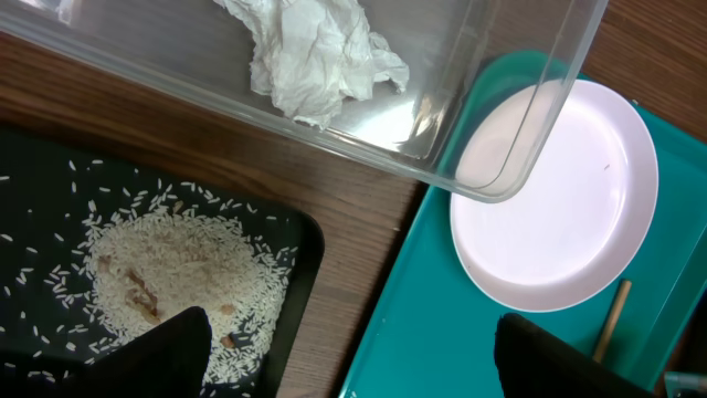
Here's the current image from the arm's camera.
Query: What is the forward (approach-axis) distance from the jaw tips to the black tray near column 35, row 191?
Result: ~13 cm
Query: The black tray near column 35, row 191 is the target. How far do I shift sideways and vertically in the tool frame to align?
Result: 20 cm left and 2 cm down
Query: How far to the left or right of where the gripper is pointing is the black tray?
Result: 20 cm left
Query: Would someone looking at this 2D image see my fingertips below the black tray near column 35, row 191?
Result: yes
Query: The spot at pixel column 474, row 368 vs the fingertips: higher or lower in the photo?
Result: lower
